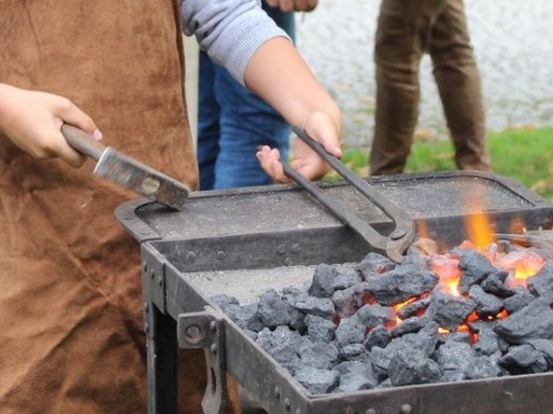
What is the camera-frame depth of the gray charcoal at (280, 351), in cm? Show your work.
Edge pixels: (258, 332), (295, 366)
Real span parallel to the image plane ≈ 5.7 cm
Span in pixels = √((295 - 258)² + (366 - 332)²) = 50 px
Focal length ≈ 1800 px
Depth = focal length × real span / span in pixels = 1800 × 5.7 / 50 = 205.2 cm
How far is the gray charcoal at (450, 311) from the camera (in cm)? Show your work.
Edge pixels: (430, 301), (472, 312)
Real span parallel to the image plane ≈ 5.2 cm
Span in pixels = √((472 - 430)² + (312 - 301)²) = 43 px
Depth = focal length × real span / span in pixels = 1800 × 5.2 / 43 = 217.7 cm
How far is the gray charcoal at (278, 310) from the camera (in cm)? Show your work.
Edge pixels: (258, 312), (298, 312)
Real span parallel to the image plane ≈ 4.8 cm
Span in pixels = 298 - 258 = 40 px
Depth = focal length × real span / span in pixels = 1800 × 4.8 / 40 = 216.0 cm
